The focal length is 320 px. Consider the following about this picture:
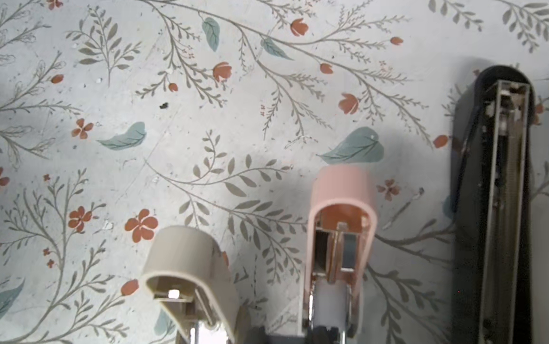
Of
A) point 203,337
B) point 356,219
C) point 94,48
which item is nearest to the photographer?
point 356,219

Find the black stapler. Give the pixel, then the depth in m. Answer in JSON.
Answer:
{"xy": [495, 231], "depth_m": 0.130}

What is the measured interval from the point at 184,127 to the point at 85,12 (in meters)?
0.107

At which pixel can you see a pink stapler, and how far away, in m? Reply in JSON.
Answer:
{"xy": [341, 221], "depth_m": 0.105}

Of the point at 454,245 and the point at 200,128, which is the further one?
the point at 200,128

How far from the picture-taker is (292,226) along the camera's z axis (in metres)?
0.167

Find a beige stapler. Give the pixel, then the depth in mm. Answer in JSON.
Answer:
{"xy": [188, 271], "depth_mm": 97}

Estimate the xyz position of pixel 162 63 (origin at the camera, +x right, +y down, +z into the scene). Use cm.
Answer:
(-6.9, -6.2, 19.8)

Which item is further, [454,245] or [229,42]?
[229,42]

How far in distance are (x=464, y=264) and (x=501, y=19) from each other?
13.7 centimetres

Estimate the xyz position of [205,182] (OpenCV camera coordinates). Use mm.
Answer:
(-38, 5, 177)

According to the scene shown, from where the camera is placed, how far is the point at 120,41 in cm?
20.5

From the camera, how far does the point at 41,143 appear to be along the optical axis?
194 mm

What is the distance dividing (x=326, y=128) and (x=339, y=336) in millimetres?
97

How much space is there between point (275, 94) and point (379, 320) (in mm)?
123

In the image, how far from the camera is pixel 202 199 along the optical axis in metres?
0.176

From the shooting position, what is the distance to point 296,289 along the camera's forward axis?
15.9cm

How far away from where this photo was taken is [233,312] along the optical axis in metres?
0.132

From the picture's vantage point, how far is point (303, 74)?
0.186 m

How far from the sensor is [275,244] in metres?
0.166
